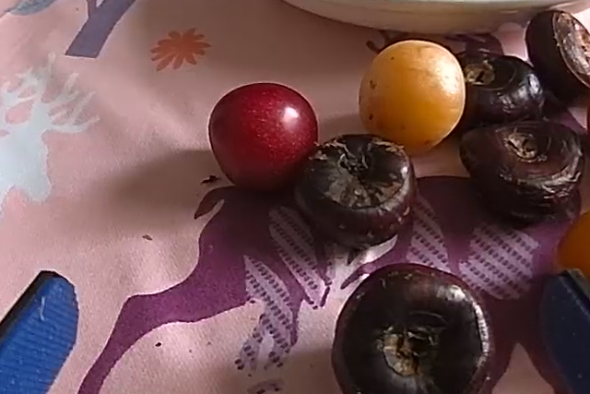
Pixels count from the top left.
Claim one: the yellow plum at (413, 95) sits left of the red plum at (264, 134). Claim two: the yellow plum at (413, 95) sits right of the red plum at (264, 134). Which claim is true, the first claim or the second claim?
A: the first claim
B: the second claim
B
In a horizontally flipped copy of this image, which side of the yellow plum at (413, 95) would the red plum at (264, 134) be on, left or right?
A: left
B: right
B
